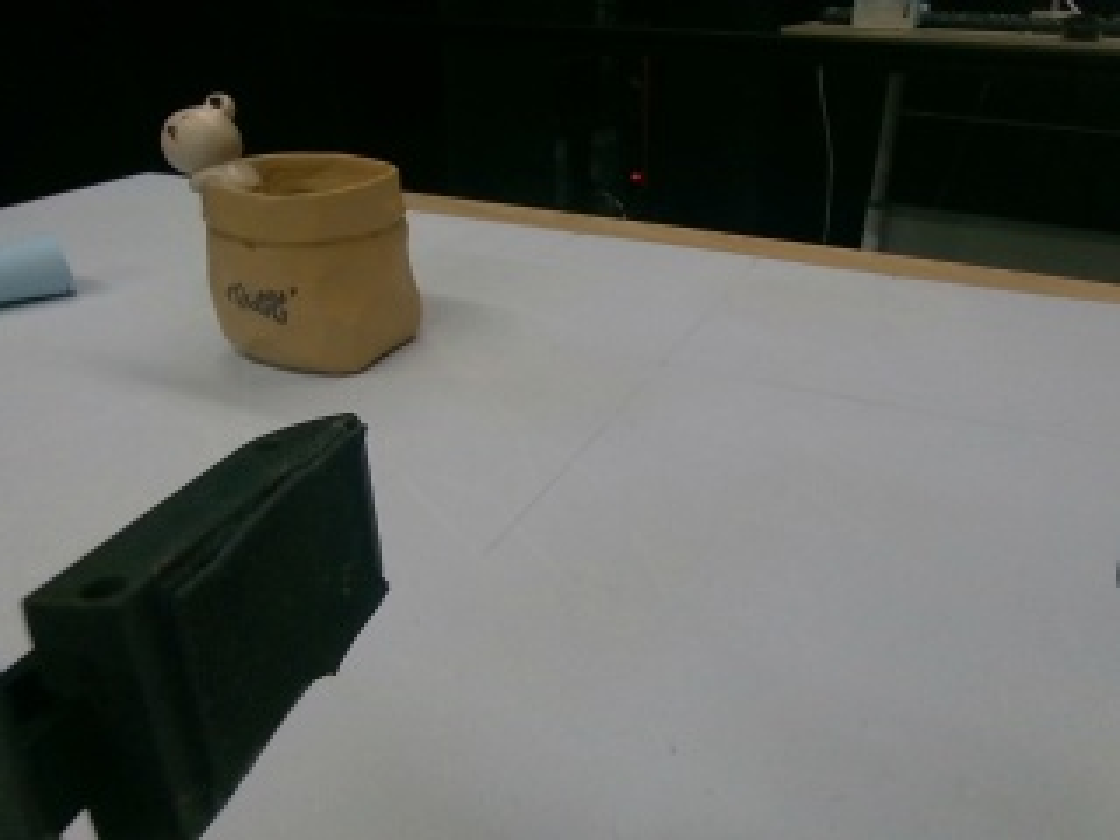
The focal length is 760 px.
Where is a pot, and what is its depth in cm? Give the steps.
Pixel: (313, 264)
Endpoints: (209, 259), (399, 200)
Apparent size = √((399 - 209)² + (259 - 200)²) = 199 px
True size ≈ 7.9 cm
Depth = focal length · true size / apparent size = 760 · 7.9 / 199 = 30.2 cm
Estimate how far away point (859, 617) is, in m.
0.203
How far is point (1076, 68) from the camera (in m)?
1.004
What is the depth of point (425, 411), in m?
0.292
